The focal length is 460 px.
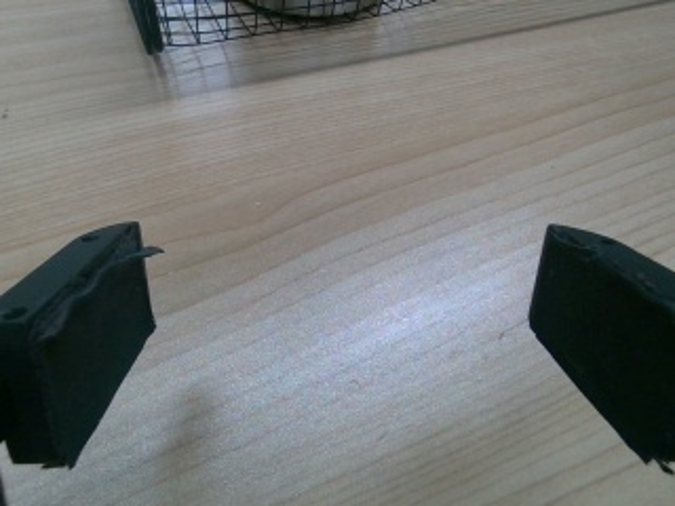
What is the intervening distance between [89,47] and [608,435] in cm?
25.1

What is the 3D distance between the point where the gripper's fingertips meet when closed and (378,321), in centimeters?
3.6

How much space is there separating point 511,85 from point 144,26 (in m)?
0.168

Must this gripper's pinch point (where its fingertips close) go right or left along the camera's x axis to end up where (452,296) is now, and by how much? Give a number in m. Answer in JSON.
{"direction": "right", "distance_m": 0.034}

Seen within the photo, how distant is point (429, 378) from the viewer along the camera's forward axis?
5.35 inches

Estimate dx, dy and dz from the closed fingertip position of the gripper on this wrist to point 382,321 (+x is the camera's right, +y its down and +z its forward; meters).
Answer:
(0.010, 0.015, 0.031)

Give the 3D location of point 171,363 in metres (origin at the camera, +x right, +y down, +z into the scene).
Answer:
(-0.048, 0.032, 0.129)

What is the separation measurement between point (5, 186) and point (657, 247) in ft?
0.781

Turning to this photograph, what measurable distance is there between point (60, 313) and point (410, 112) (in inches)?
6.66

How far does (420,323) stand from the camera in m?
0.146

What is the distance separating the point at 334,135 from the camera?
18.8 cm

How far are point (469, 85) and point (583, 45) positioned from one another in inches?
3.17

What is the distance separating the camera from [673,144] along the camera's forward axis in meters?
0.209

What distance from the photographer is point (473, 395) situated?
0.135 metres

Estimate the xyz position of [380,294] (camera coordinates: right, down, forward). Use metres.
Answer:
(0.014, 0.013, 0.150)

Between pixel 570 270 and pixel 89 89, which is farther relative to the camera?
pixel 89 89

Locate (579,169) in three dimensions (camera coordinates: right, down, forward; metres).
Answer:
(0.099, -0.034, 0.193)

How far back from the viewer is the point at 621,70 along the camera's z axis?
0.779 ft

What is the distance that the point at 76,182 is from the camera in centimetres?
16.0

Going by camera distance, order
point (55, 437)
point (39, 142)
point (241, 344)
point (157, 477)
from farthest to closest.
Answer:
point (39, 142)
point (241, 344)
point (157, 477)
point (55, 437)

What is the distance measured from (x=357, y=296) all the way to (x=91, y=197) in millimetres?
100

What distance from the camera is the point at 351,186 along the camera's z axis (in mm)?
174

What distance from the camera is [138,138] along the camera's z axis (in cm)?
17.5

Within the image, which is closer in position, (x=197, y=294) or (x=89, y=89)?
(x=197, y=294)

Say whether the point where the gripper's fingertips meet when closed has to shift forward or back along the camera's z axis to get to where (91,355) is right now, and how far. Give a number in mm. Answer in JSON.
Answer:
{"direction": "back", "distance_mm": 40}

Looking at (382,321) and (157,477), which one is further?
(382,321)

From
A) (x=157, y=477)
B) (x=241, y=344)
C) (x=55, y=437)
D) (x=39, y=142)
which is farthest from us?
(x=39, y=142)
